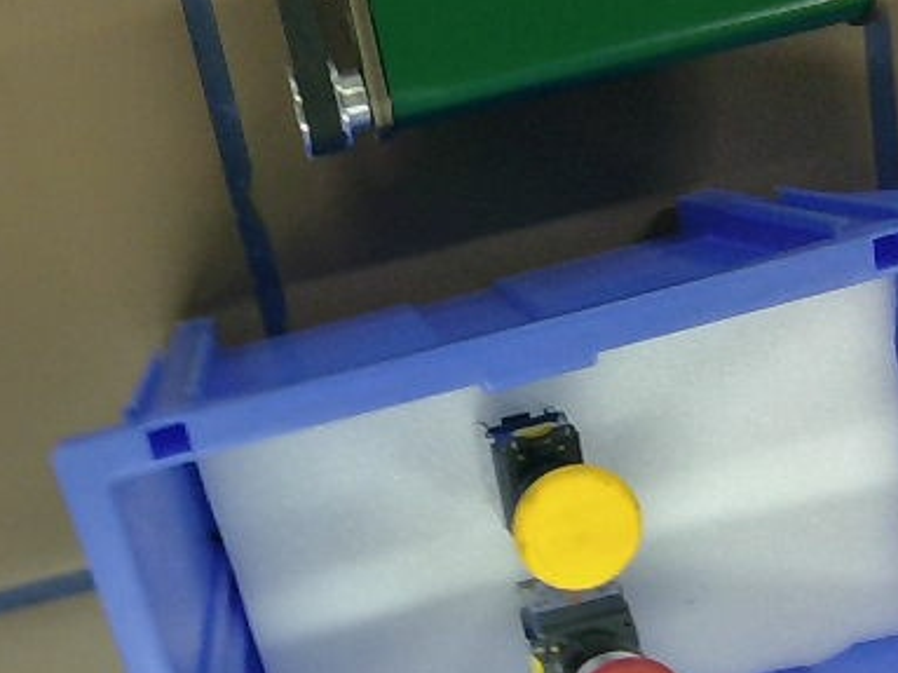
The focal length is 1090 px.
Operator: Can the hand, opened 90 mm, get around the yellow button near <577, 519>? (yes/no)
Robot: Yes
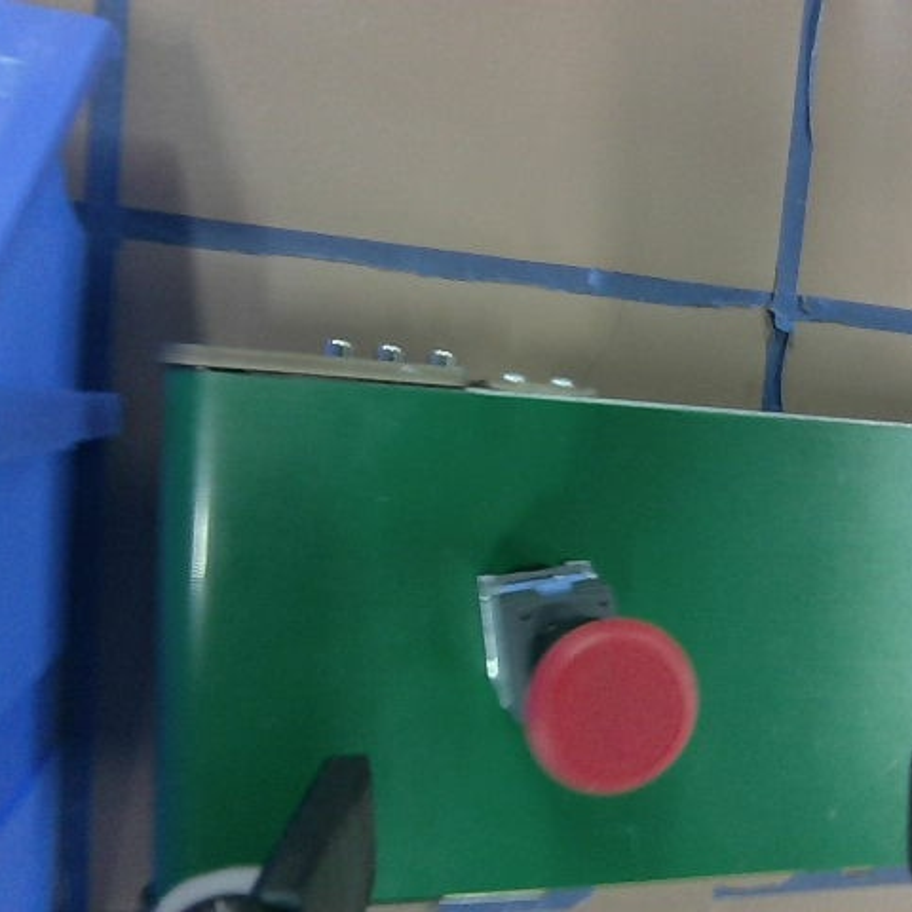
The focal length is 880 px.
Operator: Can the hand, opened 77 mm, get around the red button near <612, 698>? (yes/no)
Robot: Yes
